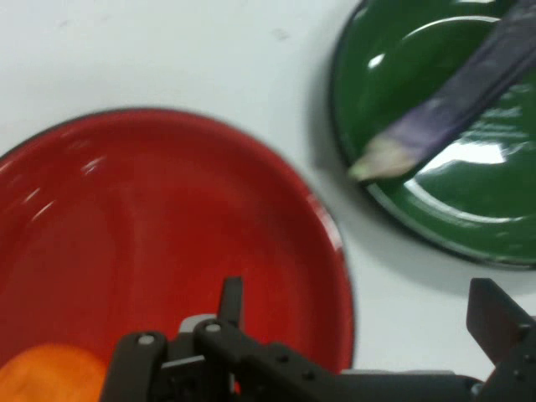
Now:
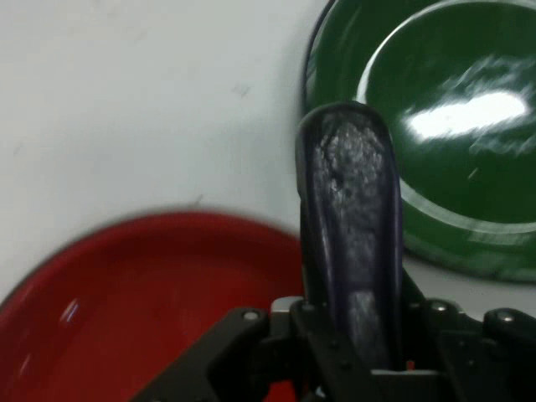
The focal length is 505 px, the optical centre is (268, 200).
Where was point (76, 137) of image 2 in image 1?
[117, 33]
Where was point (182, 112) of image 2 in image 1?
[217, 41]
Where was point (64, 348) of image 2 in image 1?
[56, 206]
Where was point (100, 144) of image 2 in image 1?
[137, 45]
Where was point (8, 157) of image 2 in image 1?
[50, 30]
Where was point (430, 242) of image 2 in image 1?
[399, 204]
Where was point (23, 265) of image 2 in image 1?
[37, 126]
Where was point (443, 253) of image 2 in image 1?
[407, 215]
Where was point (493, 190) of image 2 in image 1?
[462, 183]
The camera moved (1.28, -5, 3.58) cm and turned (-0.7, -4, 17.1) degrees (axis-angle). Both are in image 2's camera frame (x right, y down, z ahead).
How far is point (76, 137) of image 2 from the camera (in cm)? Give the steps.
Same point in image 1: (117, 33)
Lens distortion: small
With the camera's turn undone = (117, 33) rotated by (0.7, 4, -17.1) degrees = (112, 76)
Shift in y = 76 - 137 = -61 px
Pixels from centre = 76 - 200 = -124 px
Depth = (focal length * move down - pixels from centre * move ahead) / shift = (505 * (-5) - (-124) * 3.58) / (-61) = (-2525 - (-443.92)) / (-61) = -2081.08 / (-61) = 34.1 cm
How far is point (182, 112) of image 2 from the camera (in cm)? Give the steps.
Same point in image 1: (217, 41)
Lens distortion: small
With the camera's turn undone = (217, 41) rotated by (0.7, 4, -17.1) degrees = (207, 52)
Shift in y = 52 - 112 = -60 px
Pixels from centre = 52 - 200 = -148 px
Depth = (focal length * move down - pixels from centre * move ahead) / shift = (505 * (-5) - (-148) * 3.58) / (-60) = (-2525 - (-529.84)) / (-60) = -1995.16 / (-60) = 33.3 cm
